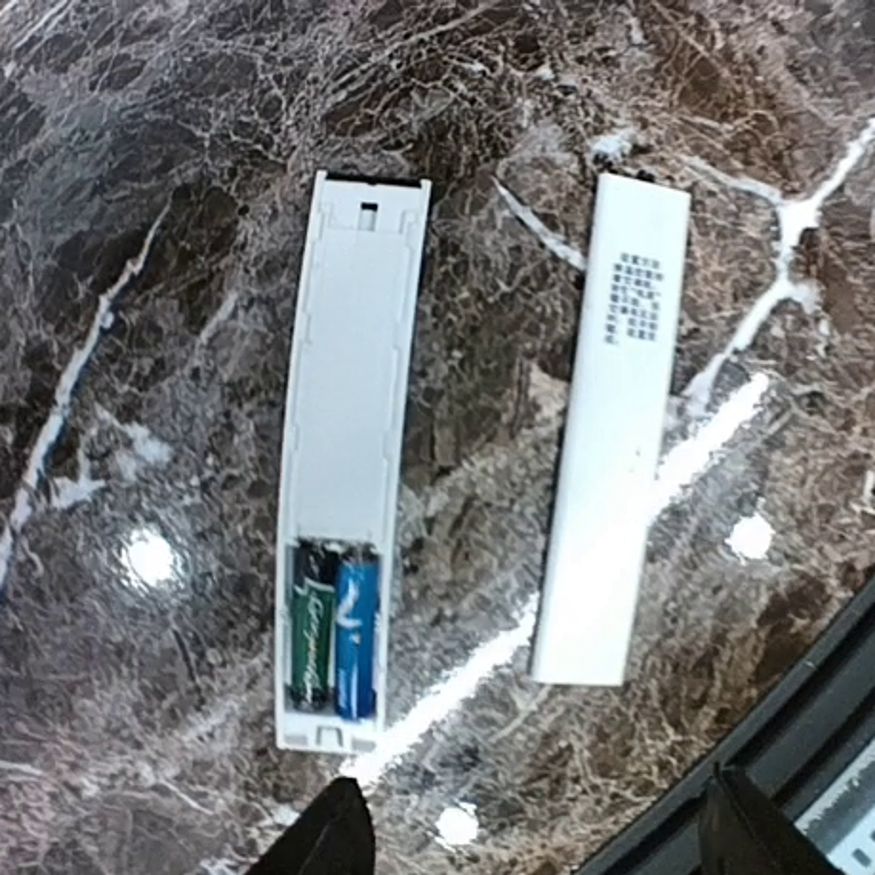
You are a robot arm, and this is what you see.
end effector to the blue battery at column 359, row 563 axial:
70mm
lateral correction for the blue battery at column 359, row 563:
Left
